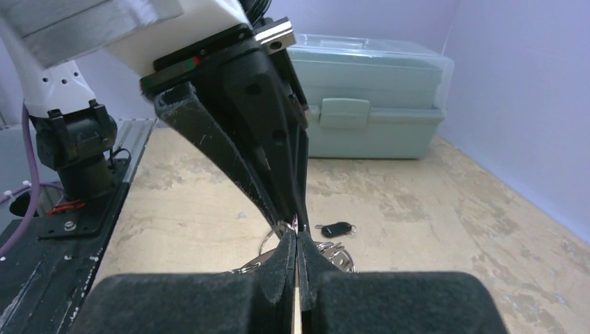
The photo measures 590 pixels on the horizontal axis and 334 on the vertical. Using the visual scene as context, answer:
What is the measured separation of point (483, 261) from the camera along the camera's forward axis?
1.391 ft

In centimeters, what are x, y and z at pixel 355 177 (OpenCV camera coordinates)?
(10.7, 1.2, 58.7)

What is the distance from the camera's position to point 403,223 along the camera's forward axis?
48.1 cm

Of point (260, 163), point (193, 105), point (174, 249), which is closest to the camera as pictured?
point (193, 105)

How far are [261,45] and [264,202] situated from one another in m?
0.09

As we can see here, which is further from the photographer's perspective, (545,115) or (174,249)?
(545,115)

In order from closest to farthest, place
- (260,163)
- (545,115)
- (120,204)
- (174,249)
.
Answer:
(260,163), (174,249), (120,204), (545,115)

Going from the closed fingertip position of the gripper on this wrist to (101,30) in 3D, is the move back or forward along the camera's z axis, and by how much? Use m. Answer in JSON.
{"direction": "back", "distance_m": 0.062}

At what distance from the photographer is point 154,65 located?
135mm

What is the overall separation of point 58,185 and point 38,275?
0.575 ft

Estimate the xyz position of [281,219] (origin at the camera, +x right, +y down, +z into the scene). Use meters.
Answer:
(-0.012, 0.030, 0.186)

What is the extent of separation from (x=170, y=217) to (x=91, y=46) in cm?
40.6

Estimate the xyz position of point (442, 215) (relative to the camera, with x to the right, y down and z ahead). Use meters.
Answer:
(0.239, 0.075, 0.508)

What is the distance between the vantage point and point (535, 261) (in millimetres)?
432

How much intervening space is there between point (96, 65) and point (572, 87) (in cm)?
92.2

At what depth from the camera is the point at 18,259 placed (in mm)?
362

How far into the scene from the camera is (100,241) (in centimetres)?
40.1

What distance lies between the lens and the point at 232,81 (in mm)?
130

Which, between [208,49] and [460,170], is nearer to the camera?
[208,49]

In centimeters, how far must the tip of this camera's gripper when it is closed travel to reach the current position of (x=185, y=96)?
7.8

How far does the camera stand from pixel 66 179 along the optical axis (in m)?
0.43

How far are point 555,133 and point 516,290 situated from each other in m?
0.33

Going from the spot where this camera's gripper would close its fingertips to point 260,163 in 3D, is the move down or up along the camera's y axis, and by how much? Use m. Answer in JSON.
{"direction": "up", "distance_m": 0.030}

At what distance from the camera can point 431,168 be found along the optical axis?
639mm

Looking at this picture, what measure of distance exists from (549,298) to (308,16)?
0.67 meters

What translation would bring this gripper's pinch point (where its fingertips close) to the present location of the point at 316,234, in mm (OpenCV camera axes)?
(26, 67, 300)

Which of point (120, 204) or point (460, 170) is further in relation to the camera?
point (460, 170)
